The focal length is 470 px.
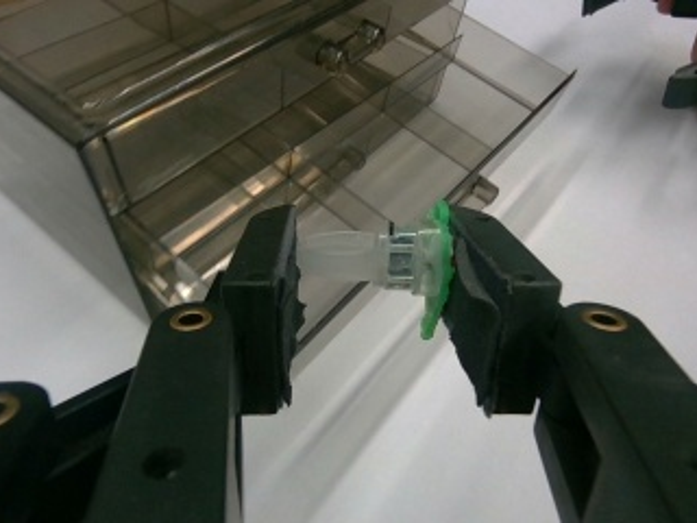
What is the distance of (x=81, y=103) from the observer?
0.125 meters

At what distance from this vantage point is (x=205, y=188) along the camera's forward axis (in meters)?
0.174

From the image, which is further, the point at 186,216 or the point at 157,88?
the point at 186,216

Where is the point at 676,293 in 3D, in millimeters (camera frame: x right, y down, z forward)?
(171, 16, 249)

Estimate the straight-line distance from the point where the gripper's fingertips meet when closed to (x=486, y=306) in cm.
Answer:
3.7

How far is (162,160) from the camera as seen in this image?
149mm

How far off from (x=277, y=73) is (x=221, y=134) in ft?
0.103

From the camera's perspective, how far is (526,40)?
1.272ft

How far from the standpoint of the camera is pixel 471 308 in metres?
0.086

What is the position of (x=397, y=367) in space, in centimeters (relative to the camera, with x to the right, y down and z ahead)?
(2.1, 4.6, 20.6)

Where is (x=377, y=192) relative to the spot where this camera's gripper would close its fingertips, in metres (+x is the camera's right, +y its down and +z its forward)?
(0.015, -0.034, 0.158)

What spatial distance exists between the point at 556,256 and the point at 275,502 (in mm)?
185

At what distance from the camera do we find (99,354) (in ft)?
0.632

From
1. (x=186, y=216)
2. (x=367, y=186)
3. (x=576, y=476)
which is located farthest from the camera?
(x=367, y=186)

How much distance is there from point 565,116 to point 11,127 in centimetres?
32.2

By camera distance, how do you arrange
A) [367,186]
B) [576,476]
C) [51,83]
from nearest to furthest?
[576,476], [51,83], [367,186]

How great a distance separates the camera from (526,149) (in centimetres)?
30.5

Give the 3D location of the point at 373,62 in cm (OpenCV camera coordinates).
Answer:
(1.2, -9.4, 22.4)

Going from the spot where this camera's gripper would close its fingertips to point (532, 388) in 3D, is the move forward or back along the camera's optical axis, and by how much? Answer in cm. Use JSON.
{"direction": "back", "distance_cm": 2.6}

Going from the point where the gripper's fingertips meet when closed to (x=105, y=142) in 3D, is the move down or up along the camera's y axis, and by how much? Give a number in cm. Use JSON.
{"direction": "up", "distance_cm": 2.8}

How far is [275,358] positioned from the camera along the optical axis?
79 mm

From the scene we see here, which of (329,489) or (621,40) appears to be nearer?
(329,489)

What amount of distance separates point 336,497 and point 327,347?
2.37 inches

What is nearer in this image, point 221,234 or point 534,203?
point 221,234

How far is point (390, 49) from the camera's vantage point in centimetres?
23.1

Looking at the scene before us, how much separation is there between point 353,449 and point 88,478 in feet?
0.441

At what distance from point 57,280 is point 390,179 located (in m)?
0.178
